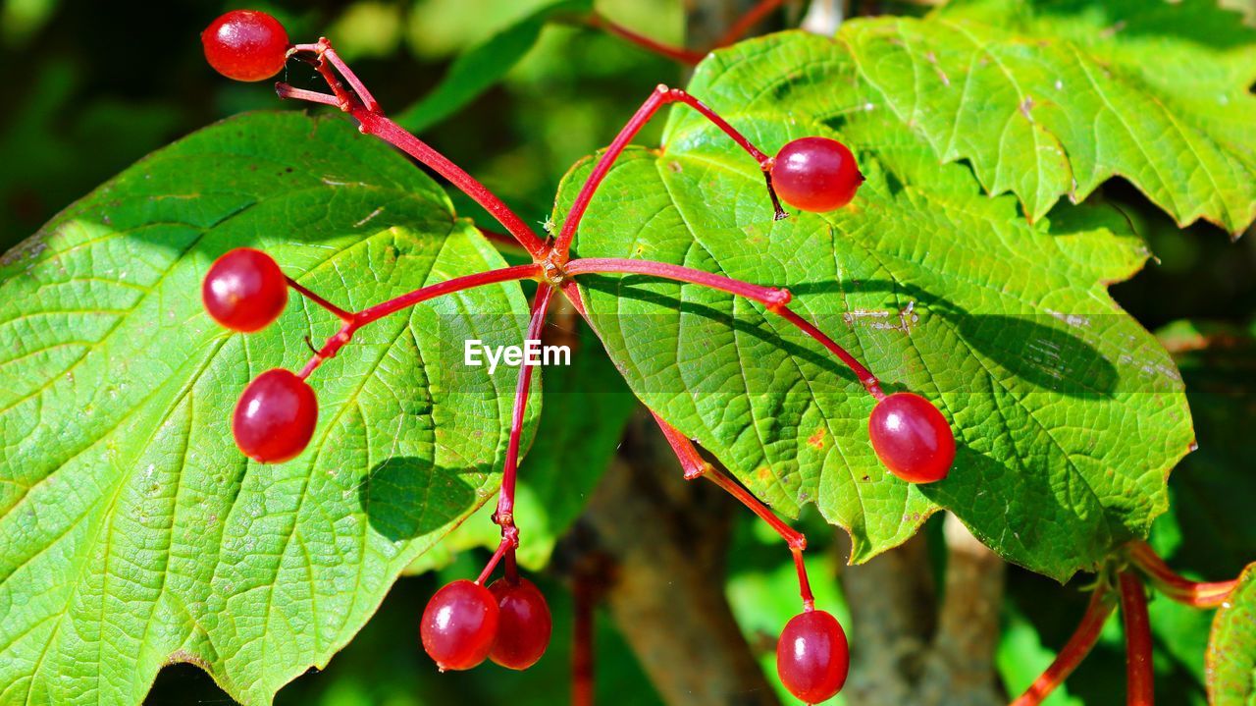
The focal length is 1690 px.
[request] Which of the two, the thin red stalk located at (739,291) or the berry cluster, is bigger when measured along its longest axis? Tell me briefly.
[reply] The berry cluster, I'd say.
[request] Please tell me the depth of the thin red stalk located at (739,291) as seen from the camera. Tell me briefly.
[reply] Around 16.4 centimetres.
[request] Give me the depth of the green leaf located at (892,310). Tell me briefly.
[reply] I'd say 17.9 centimetres.
[request] From where this photo was taken, how far away is the berry cluster? Tell me briefly.
[reply] Around 17.4 centimetres.
